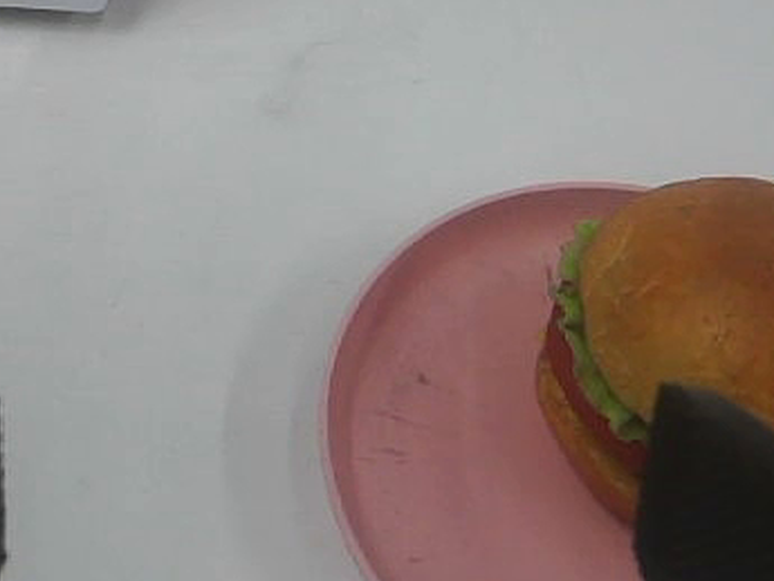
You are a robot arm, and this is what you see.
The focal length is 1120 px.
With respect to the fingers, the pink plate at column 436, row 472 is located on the right.
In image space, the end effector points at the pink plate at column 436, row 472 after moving down.
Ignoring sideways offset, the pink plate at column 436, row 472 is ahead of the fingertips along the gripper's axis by 21.8cm.
